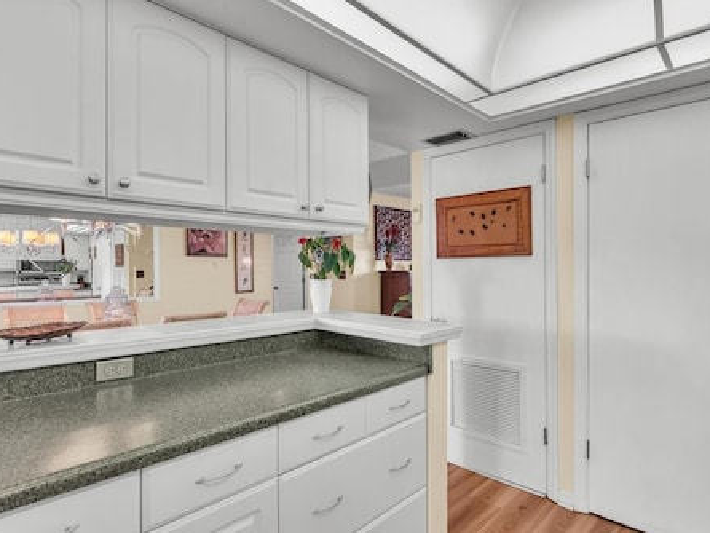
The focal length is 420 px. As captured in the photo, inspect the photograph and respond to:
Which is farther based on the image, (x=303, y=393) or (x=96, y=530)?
(x=303, y=393)

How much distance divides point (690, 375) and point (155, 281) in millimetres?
4884

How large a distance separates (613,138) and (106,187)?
7.43 ft

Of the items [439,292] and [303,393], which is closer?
[303,393]

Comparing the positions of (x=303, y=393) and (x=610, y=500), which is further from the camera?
(x=610, y=500)

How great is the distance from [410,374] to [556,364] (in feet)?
3.71

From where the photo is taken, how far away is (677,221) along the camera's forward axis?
78.8 inches

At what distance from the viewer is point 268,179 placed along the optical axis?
1.62 m

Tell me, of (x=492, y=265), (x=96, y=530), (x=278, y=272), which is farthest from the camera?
(x=278, y=272)

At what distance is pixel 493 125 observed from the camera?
7.90 ft

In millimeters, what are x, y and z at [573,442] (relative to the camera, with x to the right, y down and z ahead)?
(1150, 939, 2308)

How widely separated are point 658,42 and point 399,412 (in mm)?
1739

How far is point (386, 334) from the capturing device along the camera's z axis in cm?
179

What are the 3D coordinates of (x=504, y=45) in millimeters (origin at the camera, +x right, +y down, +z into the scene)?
(680, -1017, 1995)

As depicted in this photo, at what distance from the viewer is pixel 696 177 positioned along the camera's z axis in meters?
1.96

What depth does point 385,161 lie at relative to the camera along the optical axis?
3562 millimetres

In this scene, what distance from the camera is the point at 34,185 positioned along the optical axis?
1.07 m

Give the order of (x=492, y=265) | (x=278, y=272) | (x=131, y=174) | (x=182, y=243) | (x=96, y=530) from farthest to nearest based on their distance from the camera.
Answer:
(x=278, y=272), (x=182, y=243), (x=492, y=265), (x=131, y=174), (x=96, y=530)

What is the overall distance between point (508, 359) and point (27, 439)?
2.30 meters

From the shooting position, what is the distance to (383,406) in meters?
1.52

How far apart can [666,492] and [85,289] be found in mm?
5695

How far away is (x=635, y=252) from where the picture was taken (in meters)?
2.10

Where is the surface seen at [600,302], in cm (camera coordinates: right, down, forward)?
(123, 18, 221)
